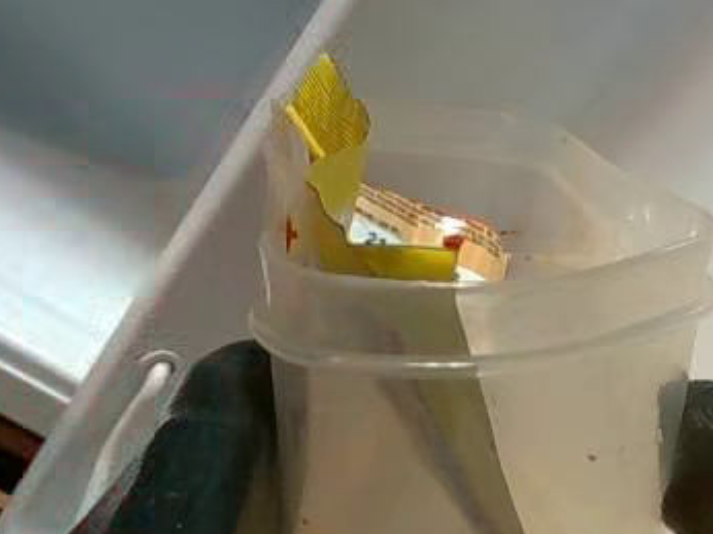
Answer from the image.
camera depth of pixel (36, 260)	363 millimetres
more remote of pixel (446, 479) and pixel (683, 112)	pixel (683, 112)
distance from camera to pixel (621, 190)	136 millimetres
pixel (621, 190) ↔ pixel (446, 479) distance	70 millimetres
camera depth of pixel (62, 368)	321 millimetres
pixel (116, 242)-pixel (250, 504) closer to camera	pixel (250, 504)
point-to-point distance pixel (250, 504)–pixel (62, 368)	269 millimetres
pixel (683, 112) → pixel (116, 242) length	318 millimetres
